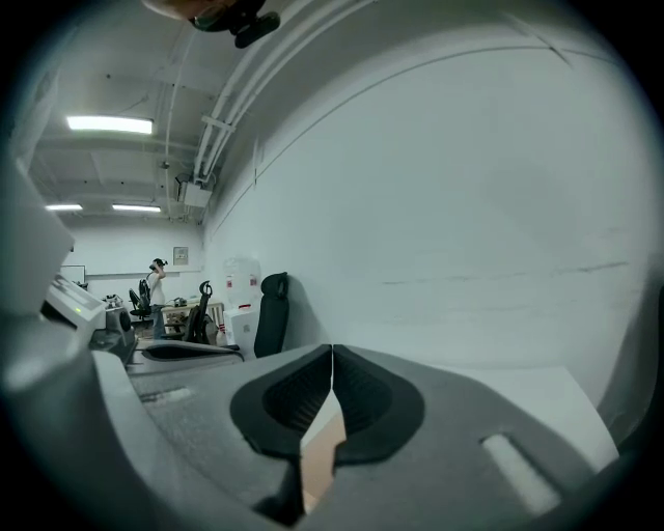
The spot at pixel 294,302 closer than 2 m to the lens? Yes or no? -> Yes.
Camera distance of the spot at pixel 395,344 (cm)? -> 56.1 cm from the camera.
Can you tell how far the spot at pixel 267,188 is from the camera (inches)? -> The spot at pixel 267,188 sits about 48.4 in away.
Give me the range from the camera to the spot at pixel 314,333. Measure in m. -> Close to 0.858 m.
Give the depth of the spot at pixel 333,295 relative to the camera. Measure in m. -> The spot at pixel 333,295 sits about 0.767 m away.
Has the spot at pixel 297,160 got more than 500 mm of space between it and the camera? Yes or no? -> Yes.
